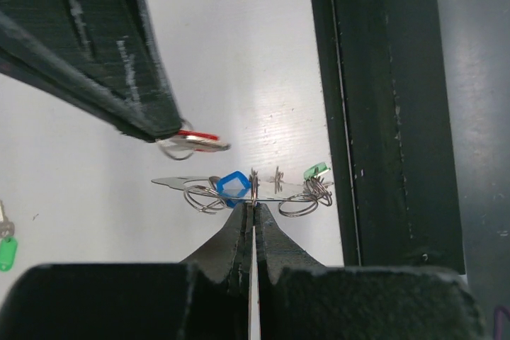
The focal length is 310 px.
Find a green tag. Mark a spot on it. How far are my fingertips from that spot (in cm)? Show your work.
Where the fingertips would meet: at (255, 210), depth ≈ 14.9 cm
Green tag: at (5, 261), depth ≈ 41.5 cm
Ahead = object depth - fingertip depth = 41.5 - 14.9 = 26.6 cm
Right of the fingertips ≈ -34.4 cm
Down from the fingertips ≈ 10.4 cm
Straight-line distance = √(ahead² + right² + down²) = √(26.6² + (-34.4)² + 10.4²) = 44.7 cm
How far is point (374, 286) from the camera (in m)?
0.032
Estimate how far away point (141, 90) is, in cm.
11.2
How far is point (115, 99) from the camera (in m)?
0.105
